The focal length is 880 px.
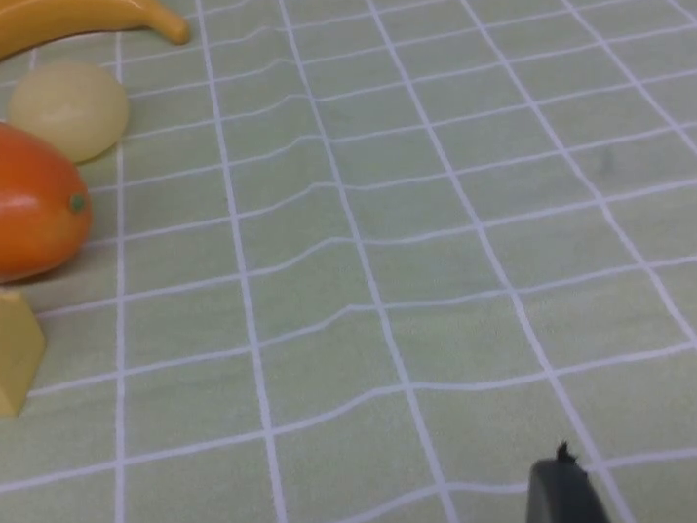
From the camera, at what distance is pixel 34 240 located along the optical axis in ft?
1.074

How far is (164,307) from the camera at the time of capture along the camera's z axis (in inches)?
13.24

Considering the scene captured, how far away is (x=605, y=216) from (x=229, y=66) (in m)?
0.224

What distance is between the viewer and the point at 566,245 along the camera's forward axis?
1.107ft

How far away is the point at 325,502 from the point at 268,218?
0.145 m

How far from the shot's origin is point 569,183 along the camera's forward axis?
1.201 ft

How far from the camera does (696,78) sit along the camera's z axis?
41.4 centimetres

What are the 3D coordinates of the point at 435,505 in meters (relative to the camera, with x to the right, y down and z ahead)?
(0.025, 0.071, 0.256)

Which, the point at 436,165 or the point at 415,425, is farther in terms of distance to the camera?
the point at 436,165

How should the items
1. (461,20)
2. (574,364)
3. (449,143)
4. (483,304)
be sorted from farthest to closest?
(461,20) > (449,143) > (483,304) > (574,364)

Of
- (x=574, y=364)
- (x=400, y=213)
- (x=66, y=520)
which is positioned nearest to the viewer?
(x=66, y=520)

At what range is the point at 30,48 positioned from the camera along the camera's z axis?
51.7 cm

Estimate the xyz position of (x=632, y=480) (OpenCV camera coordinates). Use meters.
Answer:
(0.082, 0.063, 0.256)

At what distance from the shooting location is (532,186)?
36.8 cm

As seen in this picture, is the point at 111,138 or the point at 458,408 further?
the point at 111,138

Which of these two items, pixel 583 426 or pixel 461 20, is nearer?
pixel 583 426

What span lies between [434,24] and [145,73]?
157 mm

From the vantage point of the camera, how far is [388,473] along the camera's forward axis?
0.873ft

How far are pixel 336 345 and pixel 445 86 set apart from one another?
0.177 metres

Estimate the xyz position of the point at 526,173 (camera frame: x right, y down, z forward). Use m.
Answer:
(0.074, -0.037, 0.375)

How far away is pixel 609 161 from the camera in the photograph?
375 millimetres

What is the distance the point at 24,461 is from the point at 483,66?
0.285 meters

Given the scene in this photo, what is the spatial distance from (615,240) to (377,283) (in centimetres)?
9.0
